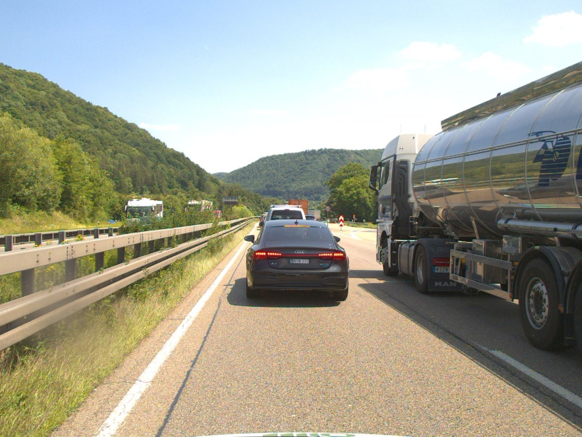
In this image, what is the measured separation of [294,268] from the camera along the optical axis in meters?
9.70

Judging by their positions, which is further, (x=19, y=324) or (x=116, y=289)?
(x=116, y=289)

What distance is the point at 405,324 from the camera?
8.40 meters

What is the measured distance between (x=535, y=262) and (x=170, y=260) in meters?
7.74

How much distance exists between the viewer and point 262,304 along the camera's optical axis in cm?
1017

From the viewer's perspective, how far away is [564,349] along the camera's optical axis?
257 inches

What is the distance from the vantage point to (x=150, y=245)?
503 inches

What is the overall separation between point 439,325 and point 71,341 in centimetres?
497

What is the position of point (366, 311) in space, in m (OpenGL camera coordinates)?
(1.22, -1.44, -9.56)

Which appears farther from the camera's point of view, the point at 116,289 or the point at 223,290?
the point at 223,290

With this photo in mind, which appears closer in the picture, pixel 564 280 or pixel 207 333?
pixel 564 280

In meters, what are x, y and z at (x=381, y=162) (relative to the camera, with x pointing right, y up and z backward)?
(2.51, 1.46, -16.32)

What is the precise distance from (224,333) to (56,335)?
2.29 metres

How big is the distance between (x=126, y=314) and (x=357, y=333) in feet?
10.0

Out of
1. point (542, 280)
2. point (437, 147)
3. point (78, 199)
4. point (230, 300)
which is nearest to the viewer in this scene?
point (542, 280)

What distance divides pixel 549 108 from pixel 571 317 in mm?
2705

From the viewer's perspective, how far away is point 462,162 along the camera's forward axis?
33.7 feet

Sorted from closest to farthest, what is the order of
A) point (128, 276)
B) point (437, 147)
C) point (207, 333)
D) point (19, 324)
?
point (19, 324)
point (207, 333)
point (128, 276)
point (437, 147)

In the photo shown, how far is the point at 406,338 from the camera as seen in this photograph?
7512 millimetres

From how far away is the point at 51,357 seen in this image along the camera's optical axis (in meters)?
5.53

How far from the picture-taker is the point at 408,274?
1355cm

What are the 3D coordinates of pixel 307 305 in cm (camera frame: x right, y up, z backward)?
(28, -143, -1014)

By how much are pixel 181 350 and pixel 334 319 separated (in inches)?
113
